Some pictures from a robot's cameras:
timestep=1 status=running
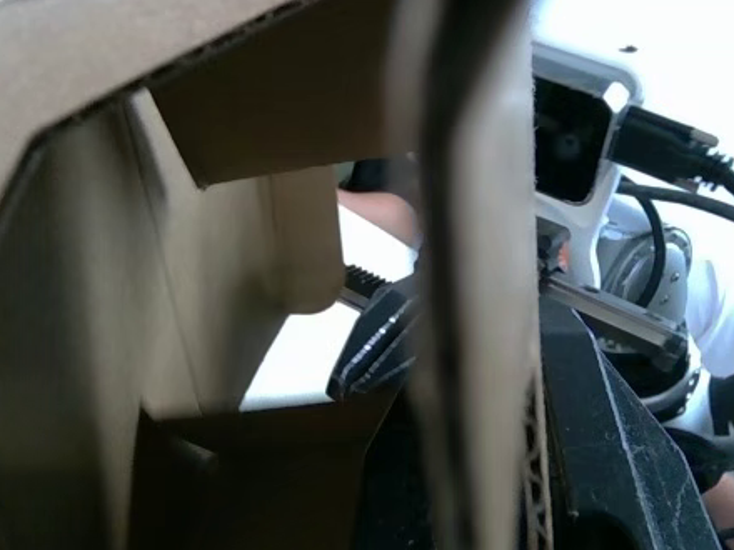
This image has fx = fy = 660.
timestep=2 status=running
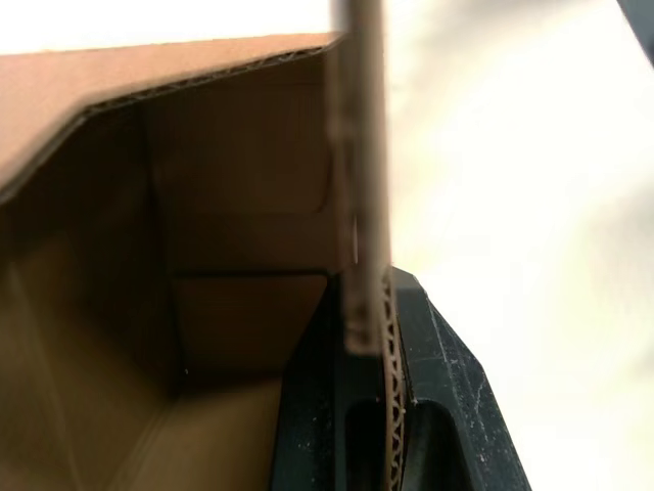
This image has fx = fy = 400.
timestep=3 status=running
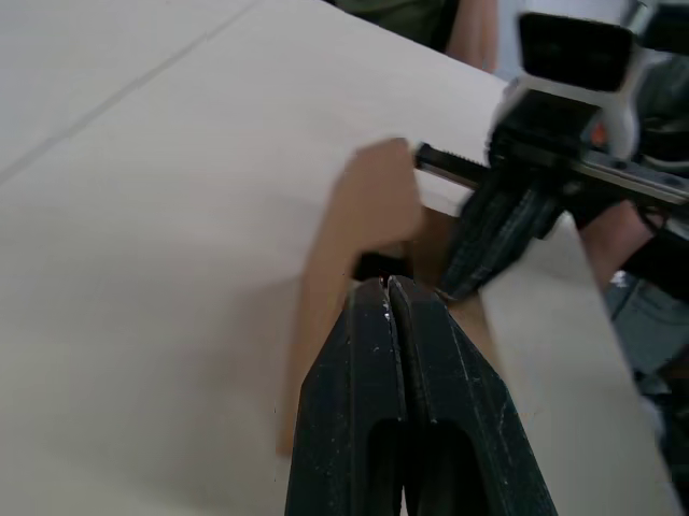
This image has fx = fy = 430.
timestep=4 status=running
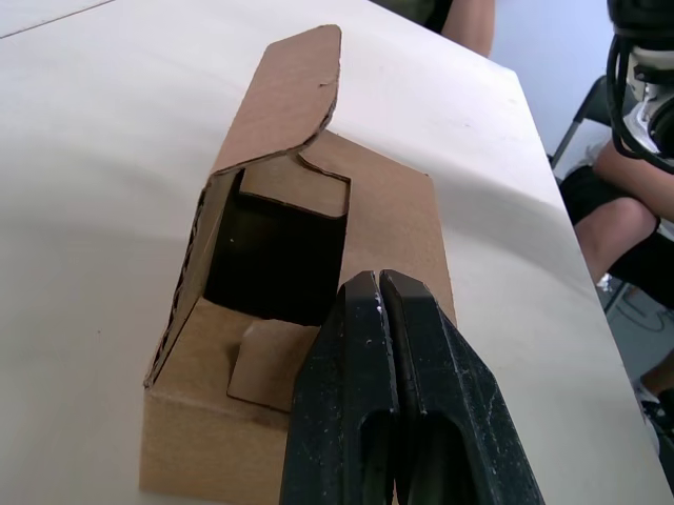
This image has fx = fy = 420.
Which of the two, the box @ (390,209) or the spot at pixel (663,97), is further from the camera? The spot at pixel (663,97) is further away.
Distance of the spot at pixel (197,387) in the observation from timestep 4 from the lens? Roughly 0.079 meters from the viewpoint.
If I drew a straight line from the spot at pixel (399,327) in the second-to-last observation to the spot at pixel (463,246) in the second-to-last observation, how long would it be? That's roughly 0.093 meters.
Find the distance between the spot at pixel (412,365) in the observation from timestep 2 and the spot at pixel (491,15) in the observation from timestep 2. Around 0.309 meters.
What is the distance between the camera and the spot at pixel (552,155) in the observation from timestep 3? Close to 0.172 meters.
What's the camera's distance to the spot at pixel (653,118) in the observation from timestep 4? 0.269 meters or so.
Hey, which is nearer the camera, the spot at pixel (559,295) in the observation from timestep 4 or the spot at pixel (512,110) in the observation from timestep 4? It's the spot at pixel (559,295) in the observation from timestep 4.
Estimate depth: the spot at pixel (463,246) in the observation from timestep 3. It's about 0.158 meters away.
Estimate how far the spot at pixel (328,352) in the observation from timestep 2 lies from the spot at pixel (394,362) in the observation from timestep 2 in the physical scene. The distance is about 0.011 meters.
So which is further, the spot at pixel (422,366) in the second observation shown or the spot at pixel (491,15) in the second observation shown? The spot at pixel (491,15) in the second observation shown sits farther back.
